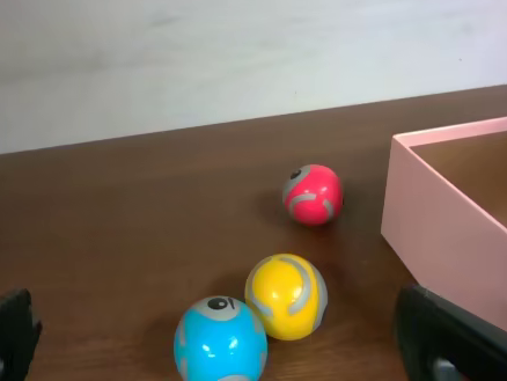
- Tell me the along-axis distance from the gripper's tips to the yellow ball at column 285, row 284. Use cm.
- ~12.1 centimeters.
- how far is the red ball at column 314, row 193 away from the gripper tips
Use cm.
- ~26.8 centimeters.
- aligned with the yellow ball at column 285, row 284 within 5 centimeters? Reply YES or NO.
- NO.
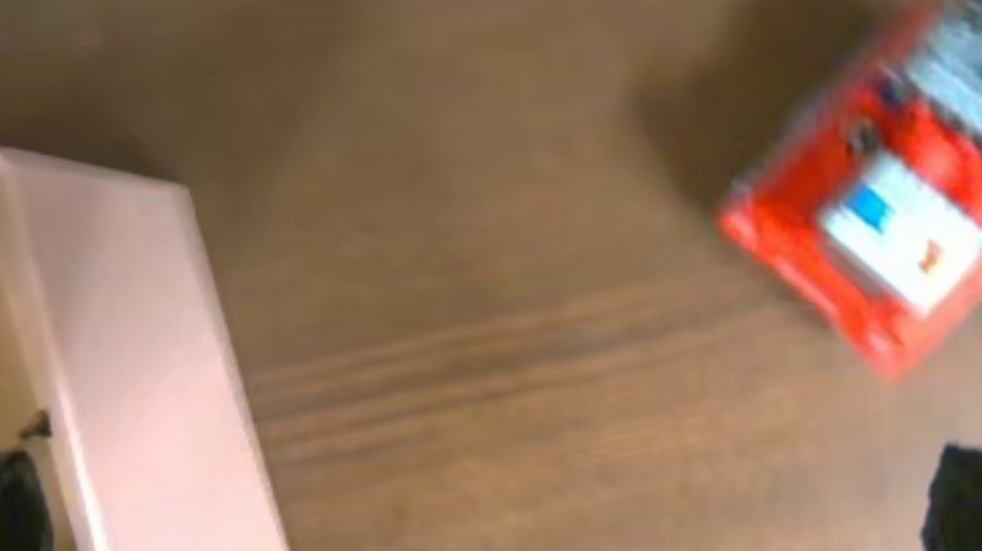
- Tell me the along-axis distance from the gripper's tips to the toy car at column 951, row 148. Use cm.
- ~13.4 centimeters.
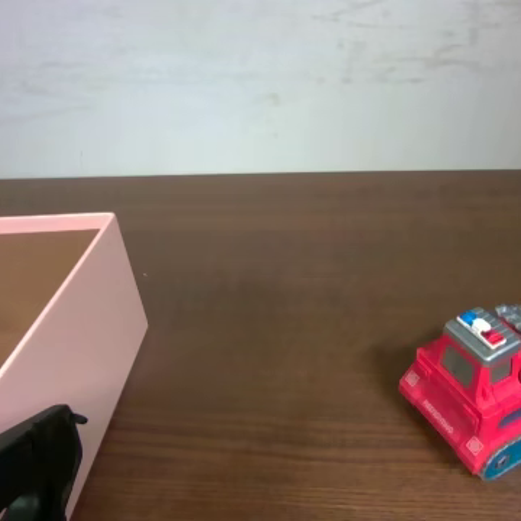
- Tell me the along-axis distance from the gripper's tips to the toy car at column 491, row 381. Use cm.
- ~11.8 centimeters.
